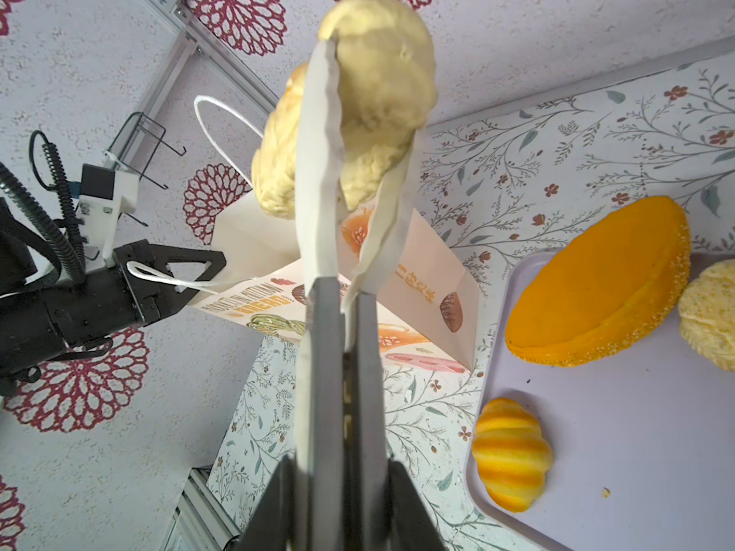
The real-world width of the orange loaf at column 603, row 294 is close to 0.098 m.
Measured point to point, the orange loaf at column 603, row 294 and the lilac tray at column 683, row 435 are 0.117 m apart.
